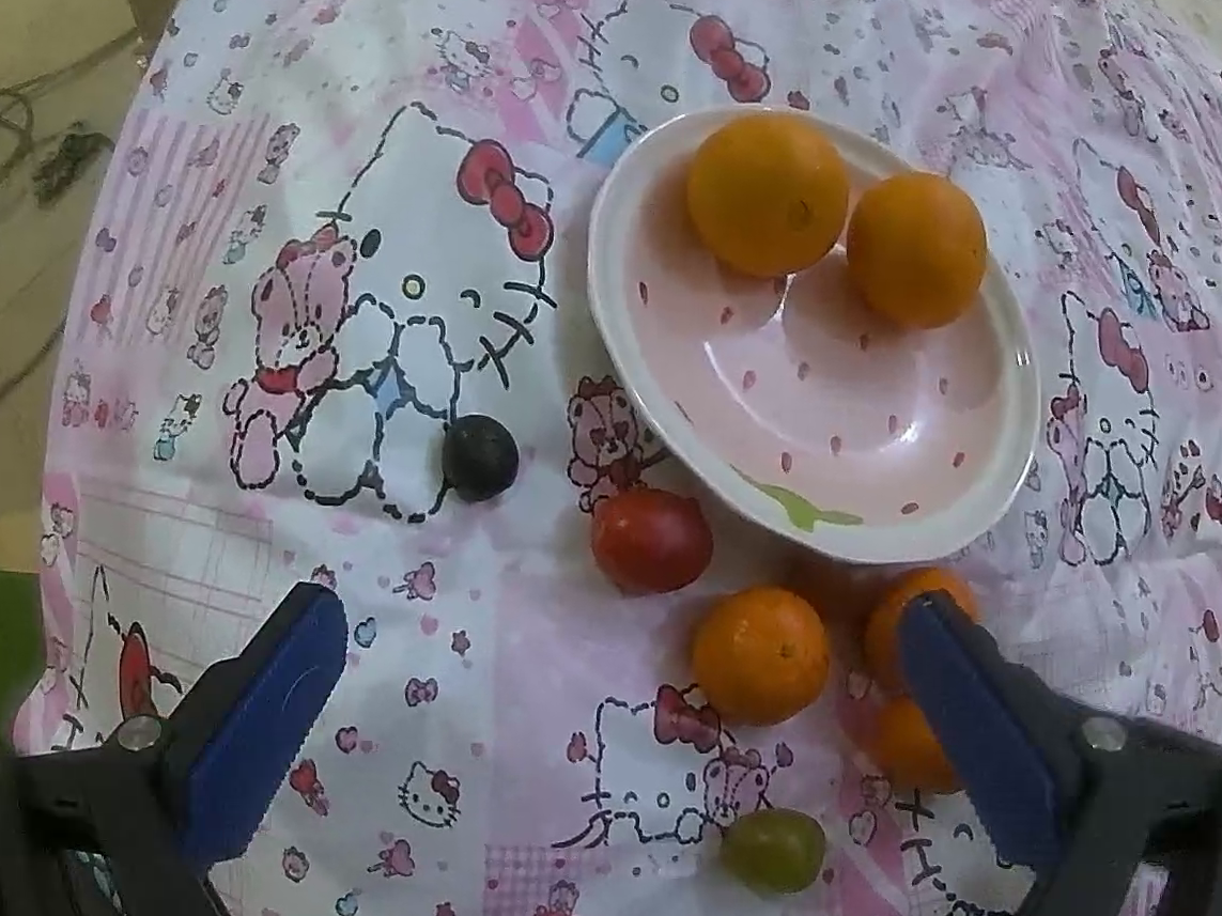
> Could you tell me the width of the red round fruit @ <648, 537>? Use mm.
36
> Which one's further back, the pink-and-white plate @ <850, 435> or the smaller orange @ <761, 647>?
pink-and-white plate
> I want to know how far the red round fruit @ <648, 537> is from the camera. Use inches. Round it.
7
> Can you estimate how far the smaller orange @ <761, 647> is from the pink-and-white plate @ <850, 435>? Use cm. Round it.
10
